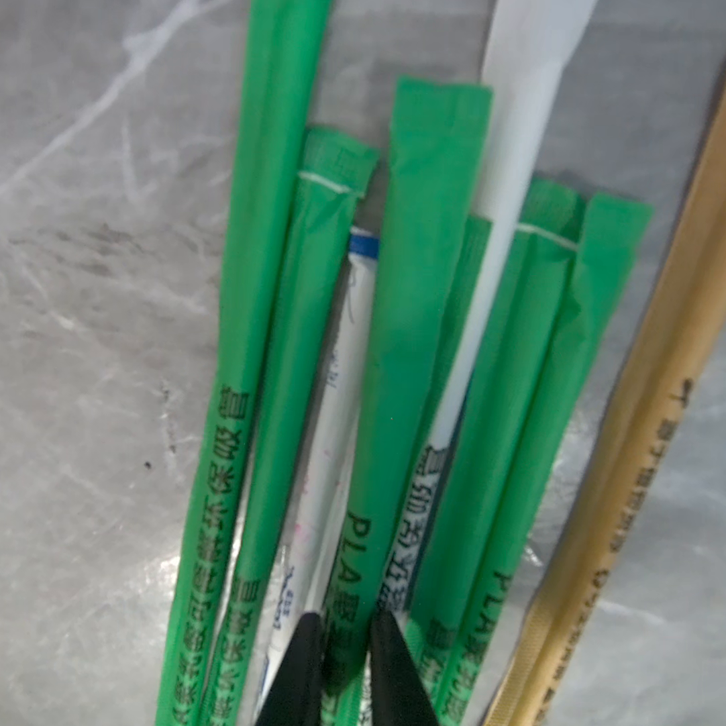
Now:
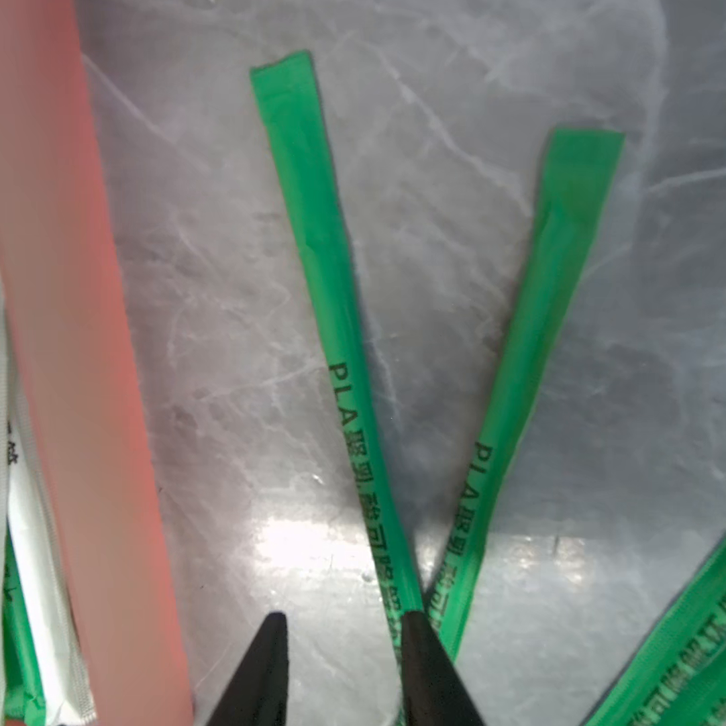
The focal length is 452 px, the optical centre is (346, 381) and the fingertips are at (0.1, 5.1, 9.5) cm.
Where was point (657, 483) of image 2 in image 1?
[20, 359]
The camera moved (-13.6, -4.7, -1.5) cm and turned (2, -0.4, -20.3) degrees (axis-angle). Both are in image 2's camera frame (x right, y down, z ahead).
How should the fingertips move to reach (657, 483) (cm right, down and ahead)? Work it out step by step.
In image 1: (20, 359)
Lens distortion: small
With the camera's turn undone = (20, 359) rotated by (-2, 0.4, 20.3) degrees = (51, 265)
Parallax in x = 51 - 657 = -606 px
Pixels from centre = 51 - 346 = -295 px
Depth = (focal length × move right - pixels from centre × move ahead) / parallax = (452 × (-13.6) - (-295) × (-1.5)) / (-606) = (-6147.2 - 442.5) / (-606) = -6589.7 / (-606) = 10.9 cm
Right of the camera ≈ 7.5 cm
Down from the camera ≈ 2.3 cm
From the fingertips = (right, down, depth) - fingertips = (7.5, 2.3, 10.9) - (0.1, 5.1, 9.5) = (7.4, -2.8, 1.4) cm
Would the fingertips close on that exact spot? no
